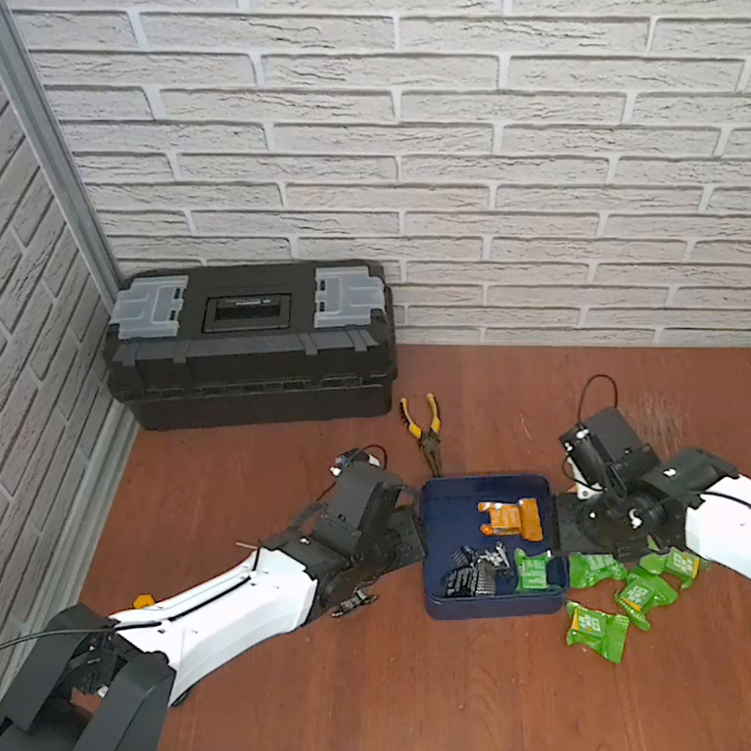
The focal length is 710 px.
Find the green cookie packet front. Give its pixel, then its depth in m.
(640, 593), 0.927 m
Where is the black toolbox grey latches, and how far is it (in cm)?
(268, 341), 99.9 cm
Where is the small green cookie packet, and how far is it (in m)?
(534, 570), 0.942 m
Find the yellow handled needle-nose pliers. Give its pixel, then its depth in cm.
(430, 438), 110.3 cm
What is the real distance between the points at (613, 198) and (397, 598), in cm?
65.5
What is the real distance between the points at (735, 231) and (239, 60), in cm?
75.2
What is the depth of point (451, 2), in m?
0.836
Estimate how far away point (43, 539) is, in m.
0.984
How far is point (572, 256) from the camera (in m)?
1.134
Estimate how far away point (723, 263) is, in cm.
113.8
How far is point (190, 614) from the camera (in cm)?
51.3
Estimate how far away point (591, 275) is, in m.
1.161
